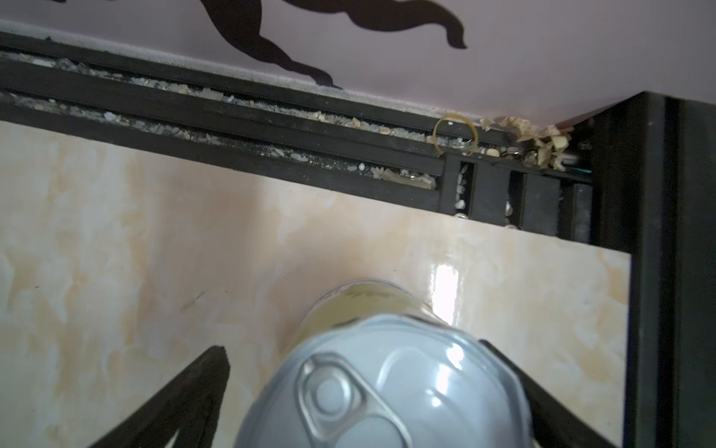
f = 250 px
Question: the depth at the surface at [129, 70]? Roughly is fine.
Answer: ~183 millimeters

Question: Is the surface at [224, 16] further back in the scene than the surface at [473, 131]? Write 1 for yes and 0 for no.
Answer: 0

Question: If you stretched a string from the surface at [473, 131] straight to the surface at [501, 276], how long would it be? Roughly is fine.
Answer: ~100 millimeters

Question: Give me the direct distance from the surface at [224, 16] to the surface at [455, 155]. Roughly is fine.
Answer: ~148 millimeters

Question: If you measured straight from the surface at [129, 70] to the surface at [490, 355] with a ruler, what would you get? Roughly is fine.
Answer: ~269 millimeters

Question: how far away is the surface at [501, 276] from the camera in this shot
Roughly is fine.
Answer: ~123 millimeters

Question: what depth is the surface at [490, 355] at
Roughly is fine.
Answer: ~83 millimeters

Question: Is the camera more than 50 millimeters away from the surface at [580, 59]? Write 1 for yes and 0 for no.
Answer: 1

